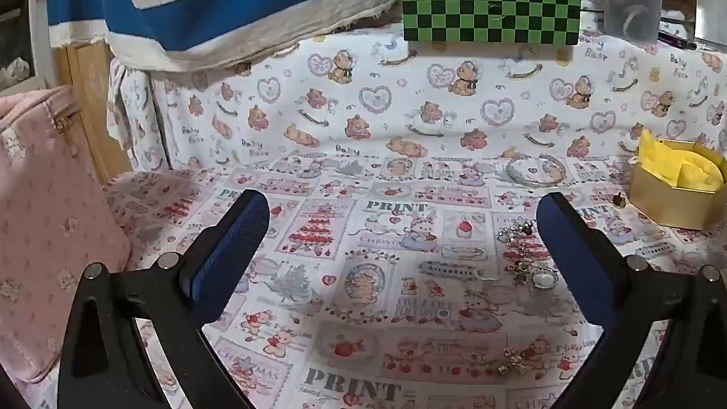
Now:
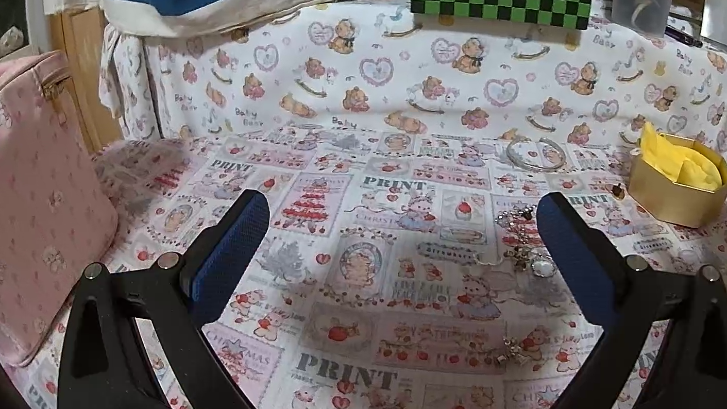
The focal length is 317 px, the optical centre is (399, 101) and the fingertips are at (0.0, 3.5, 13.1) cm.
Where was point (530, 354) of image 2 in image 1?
[532, 363]
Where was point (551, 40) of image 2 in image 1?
[543, 57]
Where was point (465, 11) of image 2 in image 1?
[457, 35]
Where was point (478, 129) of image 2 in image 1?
[477, 150]
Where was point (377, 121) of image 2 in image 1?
[379, 147]
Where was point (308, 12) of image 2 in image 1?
[307, 44]
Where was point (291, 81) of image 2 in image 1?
[294, 111]
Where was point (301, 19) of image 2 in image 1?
[300, 52]
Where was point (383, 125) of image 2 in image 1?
[385, 151]
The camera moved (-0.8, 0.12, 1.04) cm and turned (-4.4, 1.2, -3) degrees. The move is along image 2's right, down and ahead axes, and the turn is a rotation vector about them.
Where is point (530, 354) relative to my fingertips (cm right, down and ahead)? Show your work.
In image 1: (532, 363)
Lens distortion: too large to triangulate
Depth by eye ~ 12.2 cm
Right of the camera ~ 7.3 cm
Down from the camera ~ 14.0 cm
From the fingertips = (right, down, depth) - fingertips = (7.3, 14.0, 12.2) - (0.0, 3.5, 13.1) = (7.3, 10.5, -0.9) cm
Between the fingers? no
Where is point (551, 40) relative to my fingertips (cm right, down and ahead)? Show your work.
In image 1: (543, 57)
Lens distortion: too large to triangulate
Depth by eye ~ 28.9 cm
Right of the camera ~ 15.3 cm
Down from the camera ~ -6.1 cm
From the fingertips = (right, down, depth) - fingertips = (15.3, -6.1, 28.9) - (0.0, 3.5, 13.1) = (15.3, -9.6, 15.8) cm
Between the fingers? no
